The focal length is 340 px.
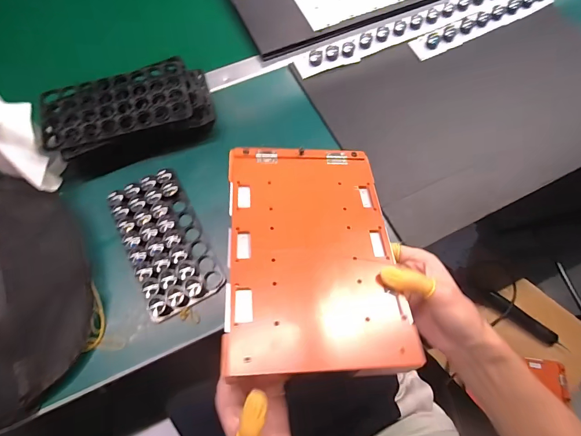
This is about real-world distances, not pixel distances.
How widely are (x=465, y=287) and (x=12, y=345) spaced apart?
0.978m

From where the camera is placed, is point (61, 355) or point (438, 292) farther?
point (61, 355)

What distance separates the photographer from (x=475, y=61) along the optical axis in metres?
0.592

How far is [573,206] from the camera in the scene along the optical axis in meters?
1.042

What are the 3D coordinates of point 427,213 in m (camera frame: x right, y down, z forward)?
(0.190, -0.007, 0.465)

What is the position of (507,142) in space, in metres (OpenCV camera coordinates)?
(0.361, -0.125, 0.561)

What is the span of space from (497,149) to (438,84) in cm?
17.4

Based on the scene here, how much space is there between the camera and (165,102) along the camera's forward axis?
460 millimetres

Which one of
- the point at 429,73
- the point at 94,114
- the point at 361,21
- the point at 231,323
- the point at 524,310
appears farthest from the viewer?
the point at 524,310

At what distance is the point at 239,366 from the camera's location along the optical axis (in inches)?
10.38

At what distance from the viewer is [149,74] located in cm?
47.5

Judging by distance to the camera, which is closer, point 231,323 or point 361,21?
point 231,323

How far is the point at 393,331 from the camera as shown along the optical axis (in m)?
0.291

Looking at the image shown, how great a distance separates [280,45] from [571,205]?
1043 millimetres

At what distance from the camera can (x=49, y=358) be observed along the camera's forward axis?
0.396 meters

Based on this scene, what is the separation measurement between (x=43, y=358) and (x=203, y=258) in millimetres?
213

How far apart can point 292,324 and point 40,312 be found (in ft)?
1.060

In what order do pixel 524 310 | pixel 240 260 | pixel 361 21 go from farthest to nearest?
pixel 524 310, pixel 361 21, pixel 240 260

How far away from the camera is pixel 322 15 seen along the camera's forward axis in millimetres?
582

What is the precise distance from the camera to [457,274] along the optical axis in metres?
0.963

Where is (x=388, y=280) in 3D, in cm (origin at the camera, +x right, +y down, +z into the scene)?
(9.1, 5.8, 31.4)

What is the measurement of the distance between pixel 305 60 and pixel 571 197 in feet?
3.263

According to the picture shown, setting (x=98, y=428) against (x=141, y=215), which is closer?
(x=141, y=215)
